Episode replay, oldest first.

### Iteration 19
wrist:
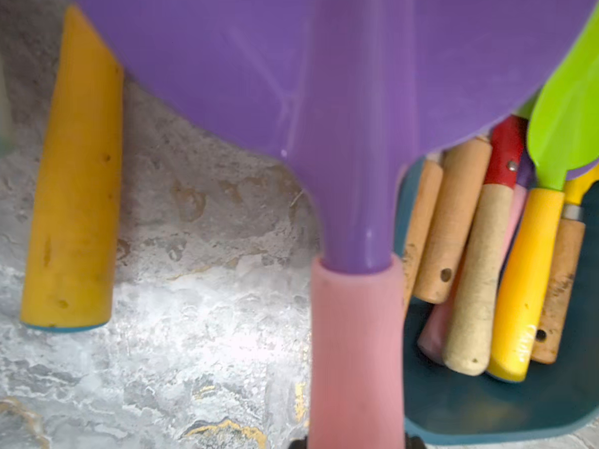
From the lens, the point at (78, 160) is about 127 mm away.
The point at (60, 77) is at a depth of 129 mm.

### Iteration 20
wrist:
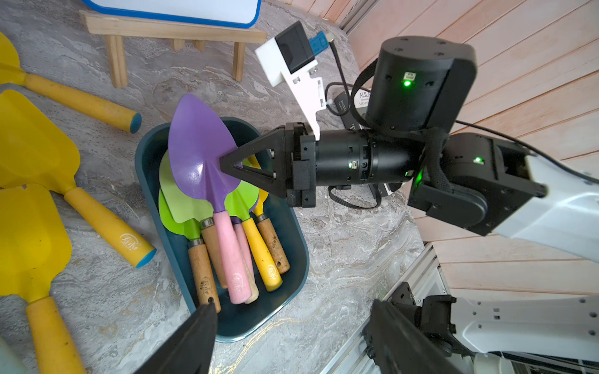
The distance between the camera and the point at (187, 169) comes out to 204 mm.
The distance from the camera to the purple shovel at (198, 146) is 202 mm.
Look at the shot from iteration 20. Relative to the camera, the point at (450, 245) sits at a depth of 638 mm.
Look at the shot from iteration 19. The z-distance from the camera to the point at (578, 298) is 172 mm.

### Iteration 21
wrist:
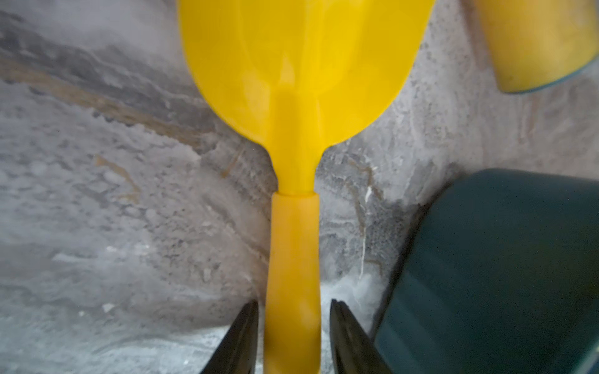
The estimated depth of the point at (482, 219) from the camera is 86 mm.

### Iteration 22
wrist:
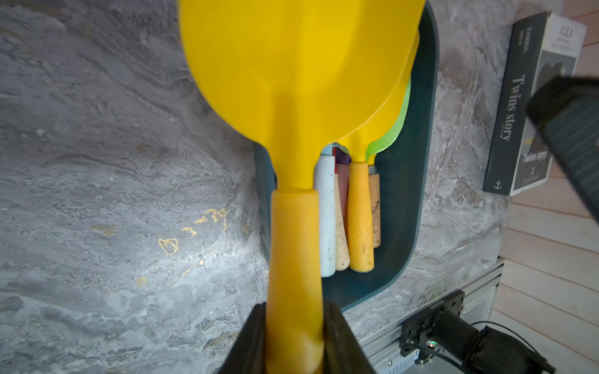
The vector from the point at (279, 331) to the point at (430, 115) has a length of 203 mm.
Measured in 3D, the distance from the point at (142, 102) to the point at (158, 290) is 139 mm.

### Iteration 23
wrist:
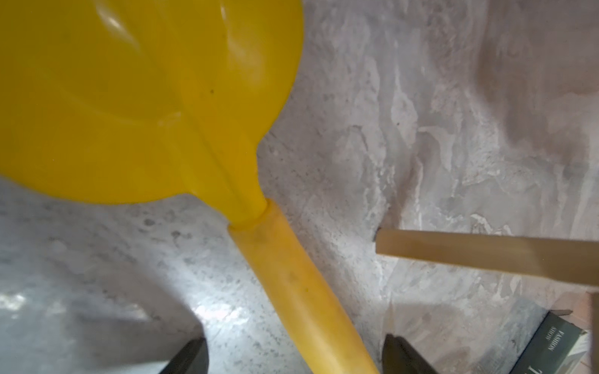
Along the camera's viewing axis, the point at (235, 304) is 94 mm out.

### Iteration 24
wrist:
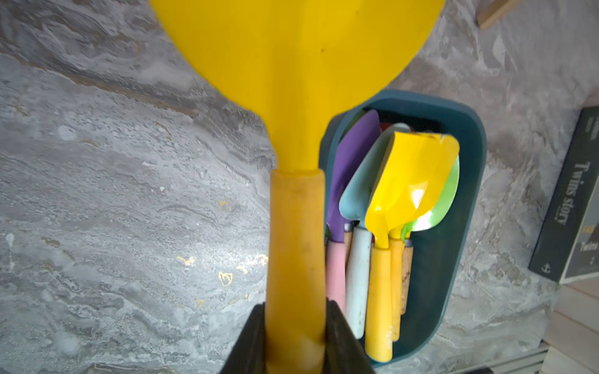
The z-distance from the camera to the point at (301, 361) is 67 mm.
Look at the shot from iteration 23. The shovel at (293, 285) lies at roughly 81 mm from the camera.
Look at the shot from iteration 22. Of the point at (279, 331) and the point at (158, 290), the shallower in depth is the point at (279, 331).
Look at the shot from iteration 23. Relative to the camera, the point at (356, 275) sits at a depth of 124 mm.
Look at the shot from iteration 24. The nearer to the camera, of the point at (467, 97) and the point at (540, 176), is the point at (467, 97).
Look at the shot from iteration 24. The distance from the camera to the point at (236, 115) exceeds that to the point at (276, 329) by 115 mm.
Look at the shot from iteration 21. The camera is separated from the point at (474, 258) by 84 mm.
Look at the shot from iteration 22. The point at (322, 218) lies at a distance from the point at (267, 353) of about 115 mm.
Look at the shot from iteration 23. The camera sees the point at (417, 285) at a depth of 157 mm.
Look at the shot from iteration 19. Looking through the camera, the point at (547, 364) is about 170 mm away.
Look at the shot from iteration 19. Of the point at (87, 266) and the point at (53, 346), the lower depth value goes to the point at (87, 266).
